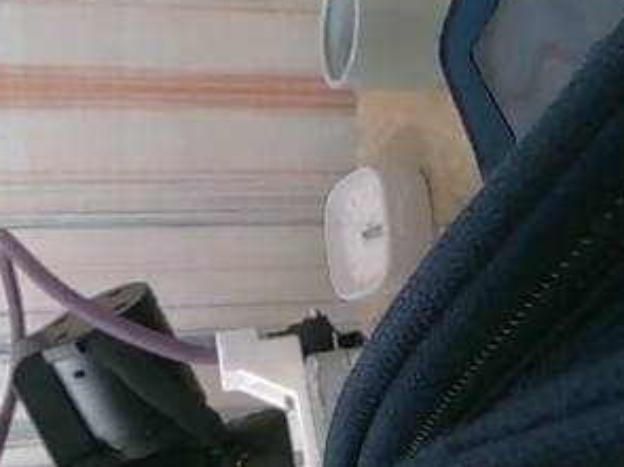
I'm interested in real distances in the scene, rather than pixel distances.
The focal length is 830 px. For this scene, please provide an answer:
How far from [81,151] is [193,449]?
0.465 m

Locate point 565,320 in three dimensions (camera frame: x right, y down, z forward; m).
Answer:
(0.023, 0.008, 0.076)

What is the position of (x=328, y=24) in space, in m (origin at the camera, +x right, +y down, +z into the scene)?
(0.010, -0.138, 0.577)

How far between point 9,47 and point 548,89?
496 mm

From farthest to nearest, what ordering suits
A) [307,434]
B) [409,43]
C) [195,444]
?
1. [409,43]
2. [195,444]
3. [307,434]

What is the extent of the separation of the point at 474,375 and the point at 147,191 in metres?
0.682

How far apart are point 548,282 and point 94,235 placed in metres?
0.683

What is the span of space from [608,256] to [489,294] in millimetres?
10

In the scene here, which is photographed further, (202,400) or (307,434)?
(202,400)

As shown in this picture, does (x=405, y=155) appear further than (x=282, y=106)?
No

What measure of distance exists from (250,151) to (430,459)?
703 millimetres

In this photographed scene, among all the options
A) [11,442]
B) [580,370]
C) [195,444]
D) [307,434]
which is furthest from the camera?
[11,442]

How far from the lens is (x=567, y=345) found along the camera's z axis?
0.077 metres

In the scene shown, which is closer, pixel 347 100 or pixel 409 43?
pixel 409 43

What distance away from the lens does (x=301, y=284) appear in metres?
0.778

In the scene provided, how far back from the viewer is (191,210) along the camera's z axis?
2.461ft

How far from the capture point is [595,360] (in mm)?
73

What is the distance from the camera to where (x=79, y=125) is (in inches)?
28.53

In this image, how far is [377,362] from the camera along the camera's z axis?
8.2cm

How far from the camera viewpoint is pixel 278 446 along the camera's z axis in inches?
12.20

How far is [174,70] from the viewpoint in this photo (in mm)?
751

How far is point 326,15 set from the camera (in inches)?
22.68

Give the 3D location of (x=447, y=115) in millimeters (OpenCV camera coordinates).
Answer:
(88, -76, 564)
